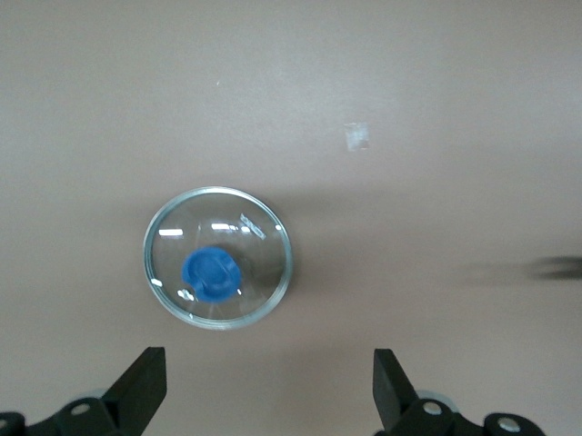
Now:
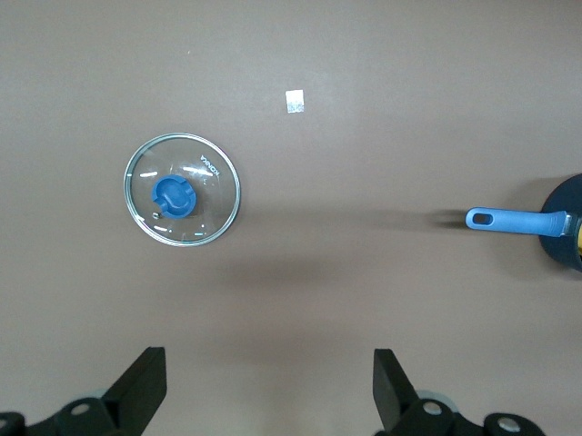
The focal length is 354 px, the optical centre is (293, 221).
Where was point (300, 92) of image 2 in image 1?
[363, 124]
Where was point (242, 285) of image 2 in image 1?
[296, 366]
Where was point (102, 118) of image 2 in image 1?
[110, 174]
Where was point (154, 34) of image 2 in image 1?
[171, 62]
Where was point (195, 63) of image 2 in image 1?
[226, 96]
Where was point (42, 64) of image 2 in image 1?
[29, 111]
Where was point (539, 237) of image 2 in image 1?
out of view
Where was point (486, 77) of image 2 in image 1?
out of view
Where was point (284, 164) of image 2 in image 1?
[345, 216]
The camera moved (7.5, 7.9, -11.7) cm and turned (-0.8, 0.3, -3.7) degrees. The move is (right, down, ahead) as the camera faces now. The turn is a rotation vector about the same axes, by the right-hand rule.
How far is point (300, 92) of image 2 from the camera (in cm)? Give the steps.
Same point in image 1: (363, 124)
Lens distortion: small
Corrected for the turn = (363, 124) rotated by (0.8, -0.3, 3.7) degrees = (368, 123)
Disparity in x = 368 - 300 = 68 px
Pixels from centre = 368 - 293 = 75 px
Depth = (focal length * move right - pixels from centre * move ahead) / disparity = (354 * 7.5 - 75 * (-11.7)) / 68 = (2655 - (-877.5)) / 68 = 3532.5 / 68 = 51.9 cm
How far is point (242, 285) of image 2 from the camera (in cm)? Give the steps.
Same point in image 1: (296, 366)
Lens distortion: small
Corrected for the turn = (296, 366) rotated by (0.8, -0.3, 3.7) degrees = (285, 360)
Disparity in y = 360 - 285 = 75 px
Pixels from centre = 360 - 221 = 139 px
Depth = (focal length * move down - pixels from centre * move ahead) / disparity = (354 * 7.9 - 139 * (-11.7)) / 75 = (2796.6 - (-1626.3)) / 75 = 4422.9 / 75 = 59.0 cm
